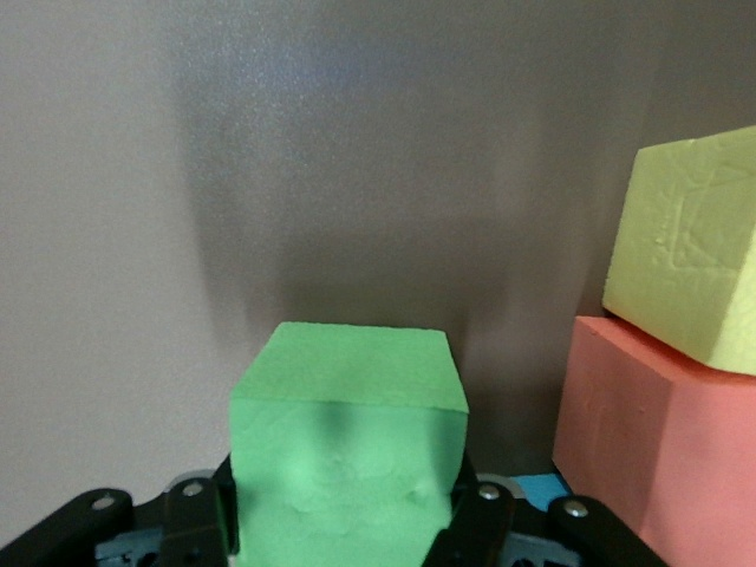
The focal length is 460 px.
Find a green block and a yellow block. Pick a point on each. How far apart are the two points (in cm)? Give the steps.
Green block: pixel (350, 414), depth ≈ 11.2 cm
Yellow block: pixel (680, 280), depth ≈ 12.8 cm
Gap across the image ≈ 9.8 cm
Depth gap = 12.8 − 11.2 = 1.6 cm
Distance = √(gap across the image² + depth gap²) = √(9.8² + 1.6²) = 9.9 cm
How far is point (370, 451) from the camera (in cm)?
11.5
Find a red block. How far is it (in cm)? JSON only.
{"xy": [655, 442], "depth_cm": 12.2}
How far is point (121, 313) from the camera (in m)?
0.165
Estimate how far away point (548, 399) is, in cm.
17.9
